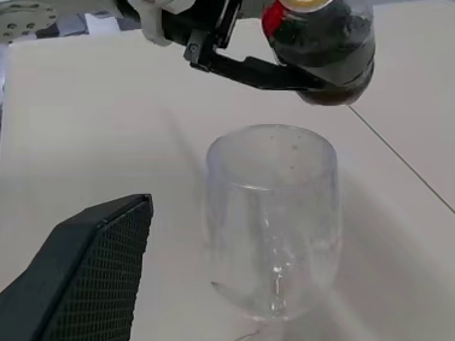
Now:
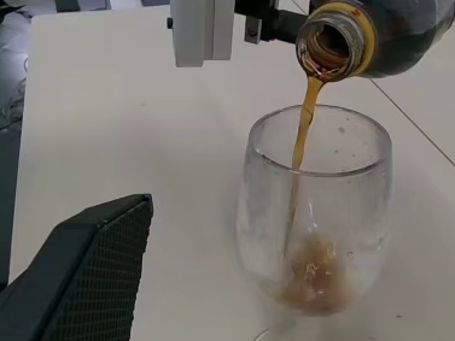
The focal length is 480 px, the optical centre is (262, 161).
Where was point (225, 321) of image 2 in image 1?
[197, 333]
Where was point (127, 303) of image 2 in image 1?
on the gripper
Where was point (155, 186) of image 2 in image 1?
hidden
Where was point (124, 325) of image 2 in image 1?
on the gripper
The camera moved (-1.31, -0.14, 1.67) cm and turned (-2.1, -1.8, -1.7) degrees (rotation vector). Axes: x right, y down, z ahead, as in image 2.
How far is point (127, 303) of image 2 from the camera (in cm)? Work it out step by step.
In image 1: it moves with the camera, so can't triangulate
Depth ~ 8.6 cm
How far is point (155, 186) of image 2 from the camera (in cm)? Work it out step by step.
In image 1: hidden, so can't triangulate
Depth ~ 43.8 cm
